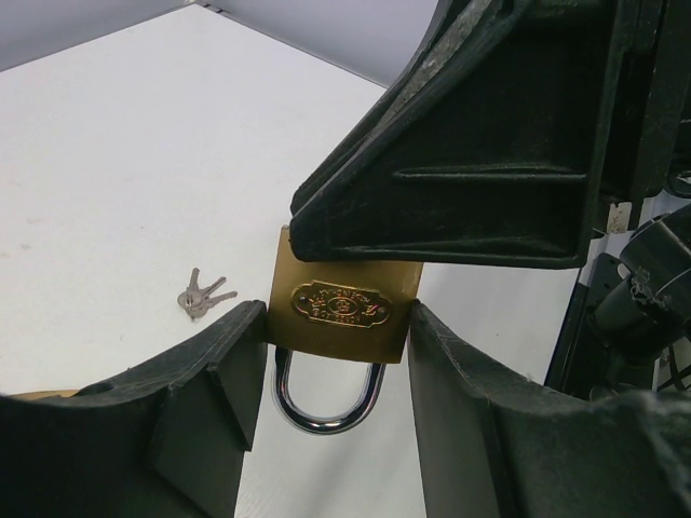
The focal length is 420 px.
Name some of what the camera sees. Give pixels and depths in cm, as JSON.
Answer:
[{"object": "brass padlock", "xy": [338, 311], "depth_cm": 13.5}]

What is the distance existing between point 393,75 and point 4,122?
0.51m

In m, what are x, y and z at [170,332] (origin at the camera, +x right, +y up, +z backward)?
(-0.143, -0.055, -0.335)

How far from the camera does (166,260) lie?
377 mm

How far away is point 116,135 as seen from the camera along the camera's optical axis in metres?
0.47

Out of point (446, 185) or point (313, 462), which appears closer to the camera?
point (446, 185)

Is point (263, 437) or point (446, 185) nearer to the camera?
point (446, 185)

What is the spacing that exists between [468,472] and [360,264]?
0.241 feet

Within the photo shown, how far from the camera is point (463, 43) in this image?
0.10 meters

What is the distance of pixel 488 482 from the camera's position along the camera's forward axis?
0.209 feet

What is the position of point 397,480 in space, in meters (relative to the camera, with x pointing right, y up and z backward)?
(0.033, -0.151, -0.292)

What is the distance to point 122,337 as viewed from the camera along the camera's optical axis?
326 mm

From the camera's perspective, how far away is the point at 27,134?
0.45 metres

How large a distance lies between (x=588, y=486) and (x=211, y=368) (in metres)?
0.07

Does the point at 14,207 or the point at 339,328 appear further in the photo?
the point at 14,207

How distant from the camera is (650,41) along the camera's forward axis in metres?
0.10

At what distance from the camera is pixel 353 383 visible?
331 millimetres

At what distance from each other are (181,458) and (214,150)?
45.1 cm
